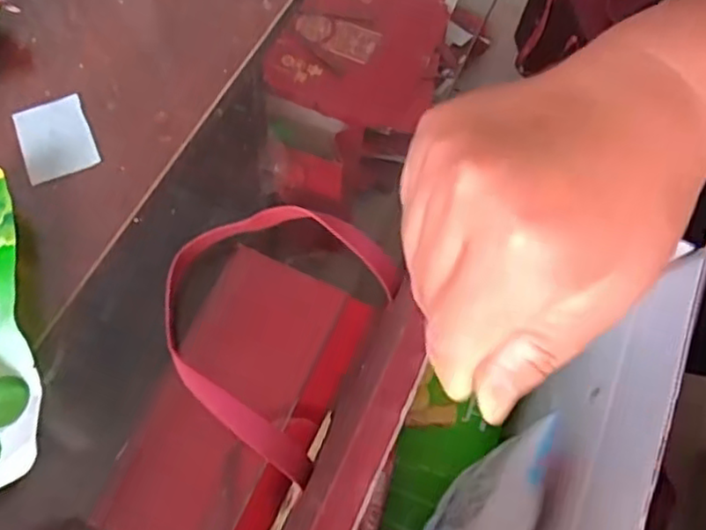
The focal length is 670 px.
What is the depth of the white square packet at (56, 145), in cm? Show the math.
Edges: (43, 103), (67, 176)
Real size ≈ 4.7 cm
Size in the image = √((67 − 43)² + (176 − 103)²) = 77 px
Distance = focal length × real size ÷ size in the image = 670 × 4.7 ÷ 77 = 40.9 cm
